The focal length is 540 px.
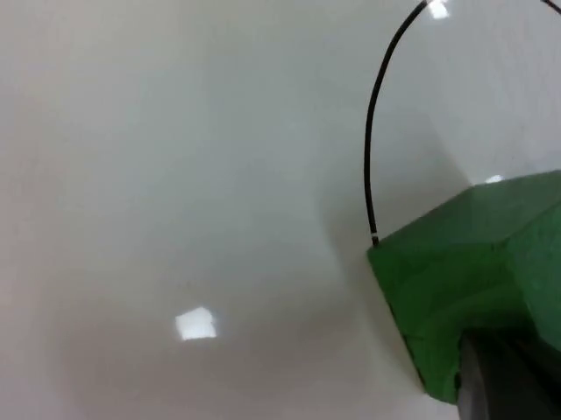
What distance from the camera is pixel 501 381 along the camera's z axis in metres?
0.093

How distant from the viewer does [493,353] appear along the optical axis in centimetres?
10.3

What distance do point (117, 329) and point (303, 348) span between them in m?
0.052

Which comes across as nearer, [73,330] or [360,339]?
[73,330]

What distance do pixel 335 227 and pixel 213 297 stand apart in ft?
0.141

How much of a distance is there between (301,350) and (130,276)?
2.05 inches

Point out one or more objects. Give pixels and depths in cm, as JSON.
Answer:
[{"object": "green cube", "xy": [473, 298], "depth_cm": 12.6}]

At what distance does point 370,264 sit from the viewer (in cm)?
16.5

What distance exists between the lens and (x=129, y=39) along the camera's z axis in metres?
0.142

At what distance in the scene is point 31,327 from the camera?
0.124 metres

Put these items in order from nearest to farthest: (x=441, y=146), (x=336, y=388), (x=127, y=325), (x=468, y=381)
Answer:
(x=468, y=381)
(x=127, y=325)
(x=336, y=388)
(x=441, y=146)

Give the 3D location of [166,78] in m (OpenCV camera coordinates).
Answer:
(-0.031, -0.038, 0.145)

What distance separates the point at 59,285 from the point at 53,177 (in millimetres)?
26

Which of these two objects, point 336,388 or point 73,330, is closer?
point 73,330

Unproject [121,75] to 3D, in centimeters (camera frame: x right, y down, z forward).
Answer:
(-4.2, -3.7, 14.0)

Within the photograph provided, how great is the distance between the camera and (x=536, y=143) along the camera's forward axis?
0.668 feet

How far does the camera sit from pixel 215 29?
0.153 metres

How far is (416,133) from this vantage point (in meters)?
0.180
